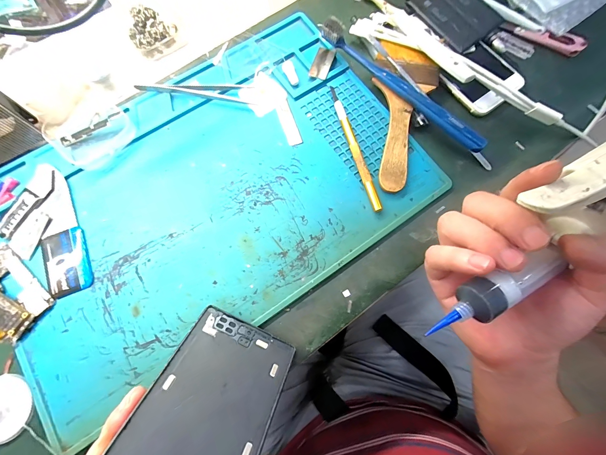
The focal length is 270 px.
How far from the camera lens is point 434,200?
0.249m

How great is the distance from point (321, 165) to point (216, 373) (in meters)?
0.188

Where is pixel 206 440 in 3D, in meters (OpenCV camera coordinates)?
(-0.055, 0.121, 0.157)

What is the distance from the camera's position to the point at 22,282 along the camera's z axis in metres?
0.227

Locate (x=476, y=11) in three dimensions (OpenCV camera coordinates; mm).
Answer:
(179, -223, 283)

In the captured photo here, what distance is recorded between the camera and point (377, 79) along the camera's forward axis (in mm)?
266

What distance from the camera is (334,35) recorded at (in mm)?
259

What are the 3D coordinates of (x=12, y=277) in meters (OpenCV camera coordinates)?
(-0.241, 0.042, 0.229)

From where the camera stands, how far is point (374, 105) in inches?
10.83

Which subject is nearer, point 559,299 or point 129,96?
point 559,299

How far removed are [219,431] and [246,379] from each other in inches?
1.24

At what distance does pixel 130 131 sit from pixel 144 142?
15 millimetres

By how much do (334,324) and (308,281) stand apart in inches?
1.60

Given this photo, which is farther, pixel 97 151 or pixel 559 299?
pixel 97 151

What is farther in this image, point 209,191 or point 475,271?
point 209,191

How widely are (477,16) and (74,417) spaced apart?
0.509 m

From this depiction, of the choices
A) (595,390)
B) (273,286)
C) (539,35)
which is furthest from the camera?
(595,390)

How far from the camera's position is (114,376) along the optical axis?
0.211m

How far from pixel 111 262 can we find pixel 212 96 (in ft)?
0.594

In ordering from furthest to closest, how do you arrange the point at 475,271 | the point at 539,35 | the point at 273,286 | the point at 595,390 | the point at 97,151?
the point at 595,390 > the point at 539,35 > the point at 97,151 > the point at 273,286 > the point at 475,271

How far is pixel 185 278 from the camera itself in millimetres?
230

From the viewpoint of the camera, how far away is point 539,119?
25.6 centimetres

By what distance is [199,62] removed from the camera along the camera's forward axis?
286 millimetres
